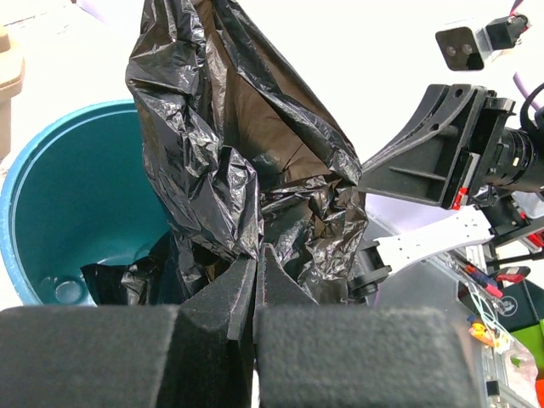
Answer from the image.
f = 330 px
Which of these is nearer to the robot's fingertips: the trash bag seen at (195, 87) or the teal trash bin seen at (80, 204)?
the trash bag
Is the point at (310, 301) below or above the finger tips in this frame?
below
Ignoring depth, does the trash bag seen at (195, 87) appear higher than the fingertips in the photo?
yes
